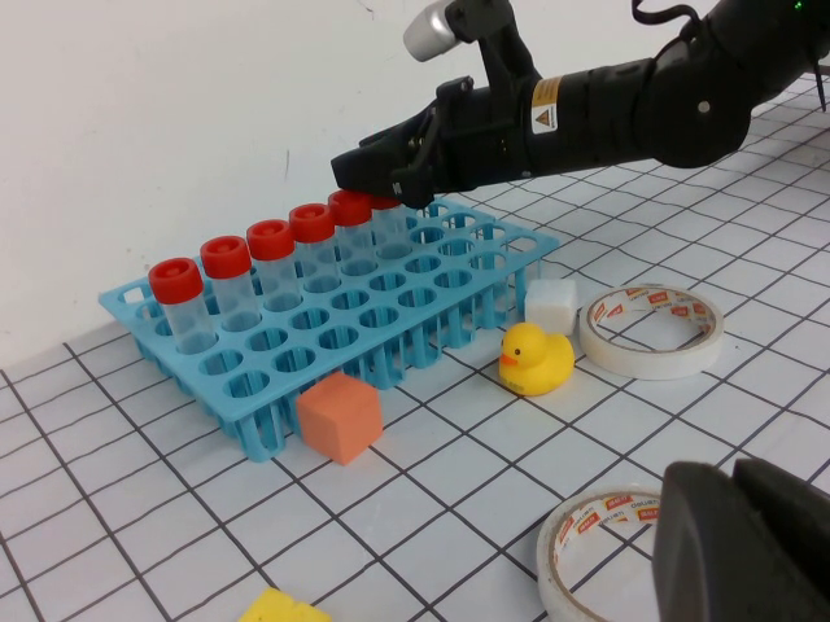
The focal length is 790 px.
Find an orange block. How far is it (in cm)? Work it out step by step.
Position in the image: (341, 421)
Edges: (307, 443), (374, 388)
Span in pixels = sqrt((374 - 307)**2 + (443 - 388)**2) = 87 px
True span ~ 5.2 cm
Depth = focal length * true span / span in pixels = 790 * 5.2 / 87 = 47.2 cm
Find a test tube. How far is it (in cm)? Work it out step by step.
Position in the image: (177, 285)
Edges: (167, 261), (203, 350)
Span in pixels = sqrt((203 - 167)**2 + (350 - 261)**2) = 96 px
True span ~ 5.7 cm
Depth = focal length * true span / span in pixels = 790 * 5.7 / 96 = 46.9 cm
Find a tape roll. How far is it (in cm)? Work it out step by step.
Position in the image: (695, 357)
Edges: (580, 332), (723, 332)
Span in pixels = 723 - 580 = 143 px
True span ~ 8.7 cm
Depth = focal length * true span / span in pixels = 790 * 8.7 / 143 = 48.1 cm
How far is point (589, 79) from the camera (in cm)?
44.5
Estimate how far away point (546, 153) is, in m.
0.467
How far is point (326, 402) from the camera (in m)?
0.445
